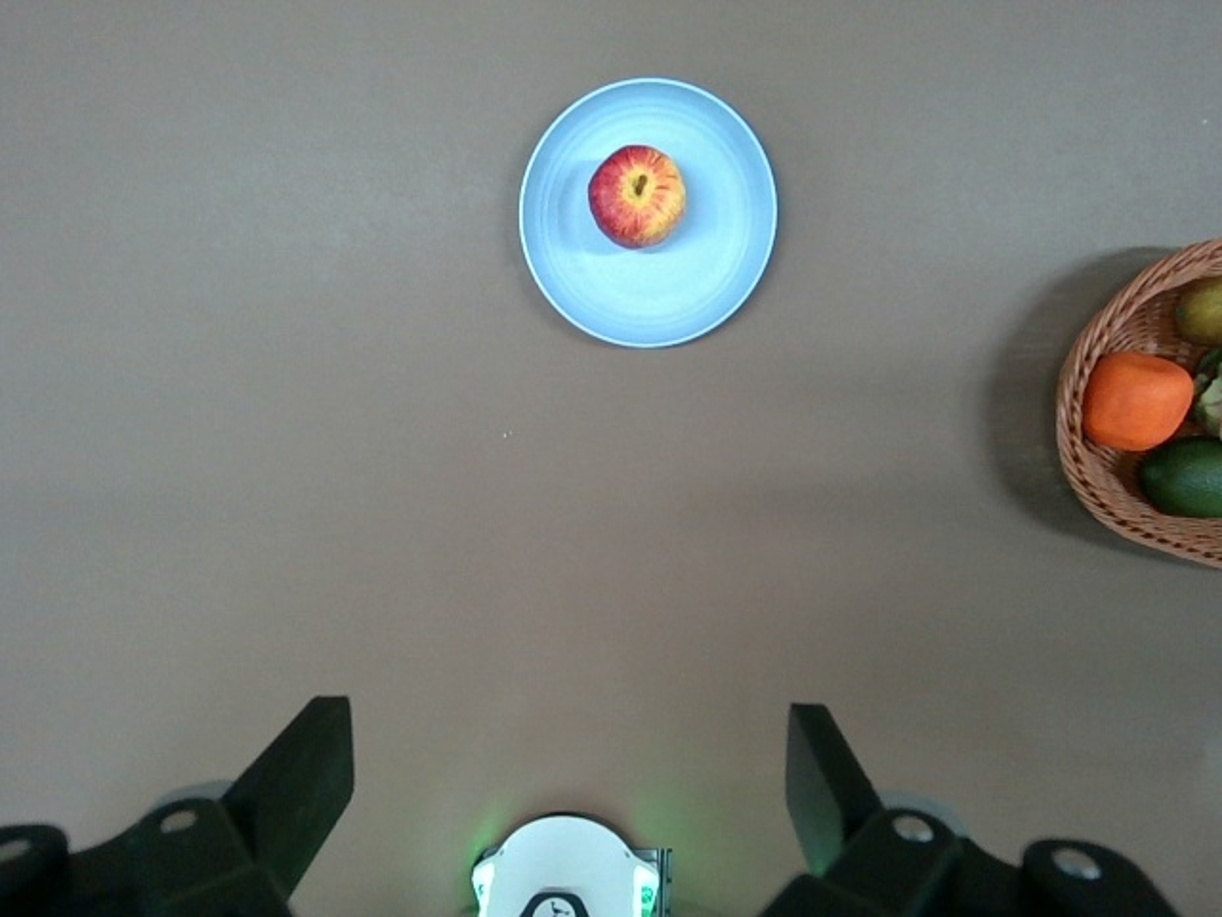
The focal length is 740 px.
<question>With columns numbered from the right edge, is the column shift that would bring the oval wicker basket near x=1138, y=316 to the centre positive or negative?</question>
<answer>positive</answer>
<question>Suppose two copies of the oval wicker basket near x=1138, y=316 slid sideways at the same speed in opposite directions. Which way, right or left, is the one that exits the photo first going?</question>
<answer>right</answer>
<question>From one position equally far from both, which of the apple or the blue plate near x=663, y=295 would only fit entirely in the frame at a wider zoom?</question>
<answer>the blue plate</answer>
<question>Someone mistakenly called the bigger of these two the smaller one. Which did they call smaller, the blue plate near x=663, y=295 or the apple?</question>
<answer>the blue plate</answer>
